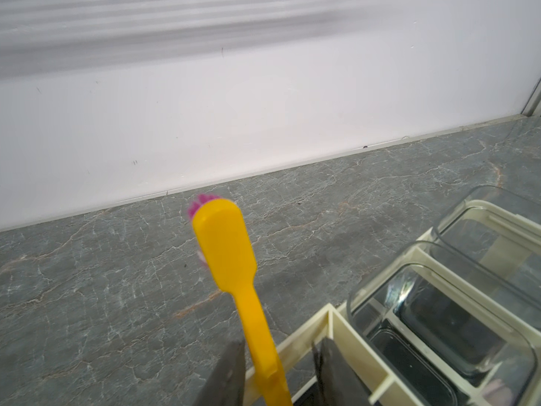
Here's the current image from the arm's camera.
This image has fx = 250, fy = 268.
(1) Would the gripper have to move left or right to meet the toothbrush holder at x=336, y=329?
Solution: Right, as far as I can tell.
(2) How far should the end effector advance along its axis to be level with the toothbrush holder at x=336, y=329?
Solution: Still 2.1 centimeters.
